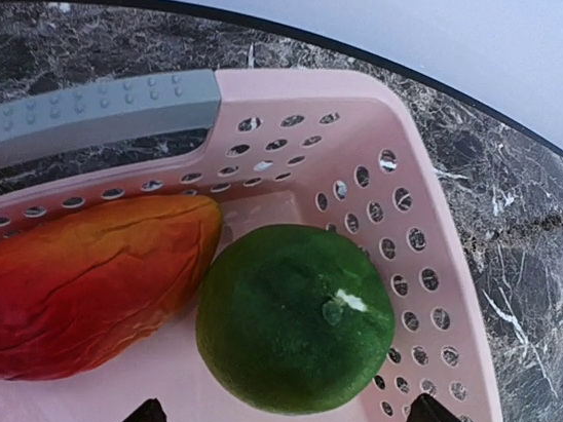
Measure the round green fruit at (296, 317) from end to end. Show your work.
Real size ≈ 6.5 cm
Endpoints: (283, 413), (309, 227)
Size in pixels = √((309 - 283)² + (413 - 227)²) = 188 px
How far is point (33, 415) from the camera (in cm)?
10.9
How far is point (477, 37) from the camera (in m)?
0.236
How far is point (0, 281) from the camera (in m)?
0.082
